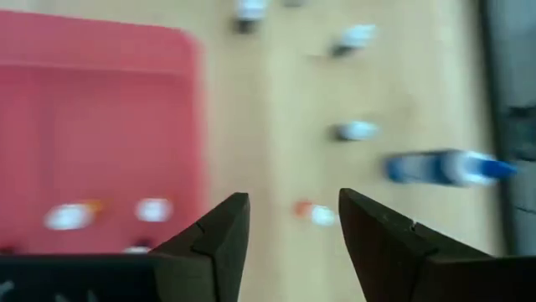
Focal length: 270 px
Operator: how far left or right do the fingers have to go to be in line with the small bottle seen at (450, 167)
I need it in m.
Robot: 0.146 metres right
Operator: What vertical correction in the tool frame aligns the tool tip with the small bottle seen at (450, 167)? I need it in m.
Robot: 0.038 metres down
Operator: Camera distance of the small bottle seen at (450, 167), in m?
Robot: 0.231 metres
